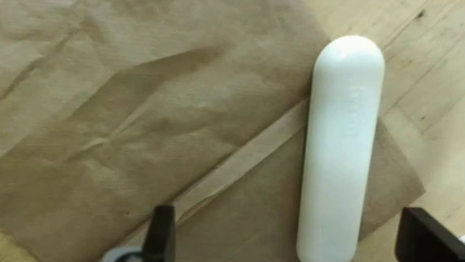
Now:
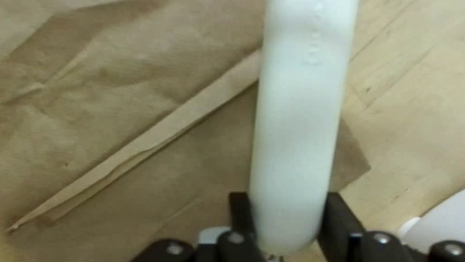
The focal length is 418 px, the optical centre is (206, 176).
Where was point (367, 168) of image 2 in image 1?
[422, 191]
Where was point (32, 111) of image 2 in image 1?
[93, 164]
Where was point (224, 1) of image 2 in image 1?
[284, 45]
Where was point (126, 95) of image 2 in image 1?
[187, 142]
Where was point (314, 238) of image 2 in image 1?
moved
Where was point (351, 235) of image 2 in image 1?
on the gripper
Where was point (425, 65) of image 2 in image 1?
out of view
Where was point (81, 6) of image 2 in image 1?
[143, 60]
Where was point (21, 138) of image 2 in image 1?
[83, 192]
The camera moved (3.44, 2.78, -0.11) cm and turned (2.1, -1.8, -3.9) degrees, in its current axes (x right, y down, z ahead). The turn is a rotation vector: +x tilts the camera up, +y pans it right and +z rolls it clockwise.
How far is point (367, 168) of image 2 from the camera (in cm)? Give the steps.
Match in image 1: (422, 191)
Lens distortion: small
Without the rotation = (422, 191) rotated by (-2.1, 1.8, 3.9) degrees = (437, 222)
Shift in x = 437 - 367 = 70 px
Pixels from centre = 437 - 206 = 231 px
Depth = (focal length · move right - pixels from centre · move ahead) / shift = (418 · 3.44 - 231 · (-0.11)) / 70 = (1437.92 - (-25.41)) / 70 = 1463.33 / 70 = 20.9 cm
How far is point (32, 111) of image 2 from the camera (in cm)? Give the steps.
Match in image 1: (93, 164)
Lens distortion: small
Without the rotation = (93, 164) rotated by (-2.1, 1.8, 3.9) degrees = (108, 172)
Shift in x = 108 - 32 = 76 px
Pixels from centre = 108 - 206 = -98 px
Depth = (focal length · move right - pixels from centre · move ahead) / shift = (418 · 3.44 - (-98) · (-0.11)) / 76 = (1437.92 - 10.78) / 76 = 1427.14 / 76 = 18.8 cm
